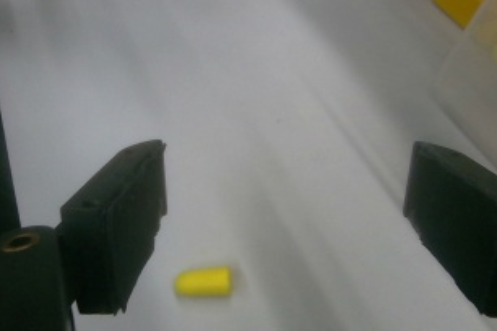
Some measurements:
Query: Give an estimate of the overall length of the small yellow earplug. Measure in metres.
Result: Maybe 0.025m.
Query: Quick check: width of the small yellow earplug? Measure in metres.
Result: It measures about 0.011m.
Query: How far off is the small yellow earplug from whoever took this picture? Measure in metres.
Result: About 0.152m.
